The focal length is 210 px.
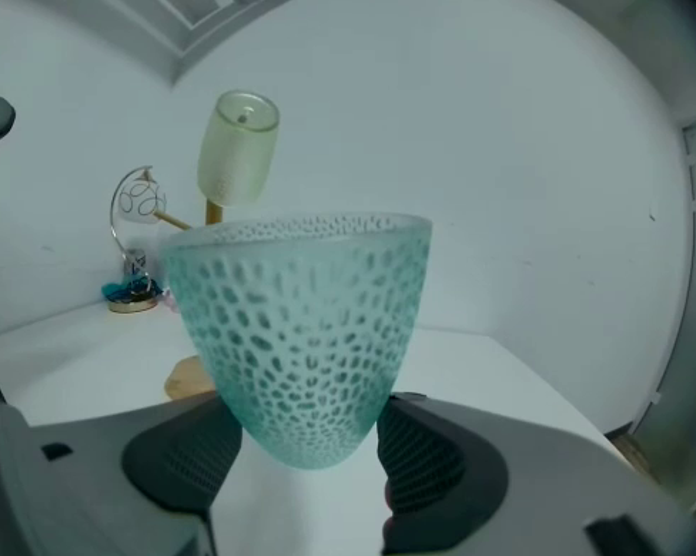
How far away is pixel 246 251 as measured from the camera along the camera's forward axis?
4.0cm

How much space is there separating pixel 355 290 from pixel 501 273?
74.5cm

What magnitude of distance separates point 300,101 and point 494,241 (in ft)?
2.332

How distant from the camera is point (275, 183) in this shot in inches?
22.66

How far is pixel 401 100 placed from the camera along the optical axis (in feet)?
1.765

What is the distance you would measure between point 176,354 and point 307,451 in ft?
1.235

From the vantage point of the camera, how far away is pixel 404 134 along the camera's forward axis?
0.556 meters

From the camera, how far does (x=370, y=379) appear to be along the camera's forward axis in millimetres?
65

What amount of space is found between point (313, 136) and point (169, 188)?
21.05 inches

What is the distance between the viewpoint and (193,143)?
1.783 ft

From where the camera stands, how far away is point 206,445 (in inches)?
2.09

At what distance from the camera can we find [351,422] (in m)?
0.072

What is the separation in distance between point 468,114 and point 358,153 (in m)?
0.375

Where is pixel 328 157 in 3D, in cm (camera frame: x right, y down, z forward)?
(-4.5, -34.2, 56.6)

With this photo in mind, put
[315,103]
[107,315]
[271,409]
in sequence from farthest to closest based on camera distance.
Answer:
1. [315,103]
2. [107,315]
3. [271,409]

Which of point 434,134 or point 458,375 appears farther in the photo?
point 434,134

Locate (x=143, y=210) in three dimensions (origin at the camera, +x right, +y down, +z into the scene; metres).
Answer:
(-0.492, -0.175, 0.370)

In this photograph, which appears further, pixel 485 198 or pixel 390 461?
pixel 485 198

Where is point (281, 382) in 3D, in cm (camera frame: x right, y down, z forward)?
(-1.8, 2.9, 5.4)

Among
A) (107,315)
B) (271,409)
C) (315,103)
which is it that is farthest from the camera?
(315,103)

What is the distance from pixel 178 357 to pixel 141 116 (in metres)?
0.812

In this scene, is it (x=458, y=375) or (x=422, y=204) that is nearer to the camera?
(x=458, y=375)

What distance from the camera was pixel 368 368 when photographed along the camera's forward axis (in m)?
0.062
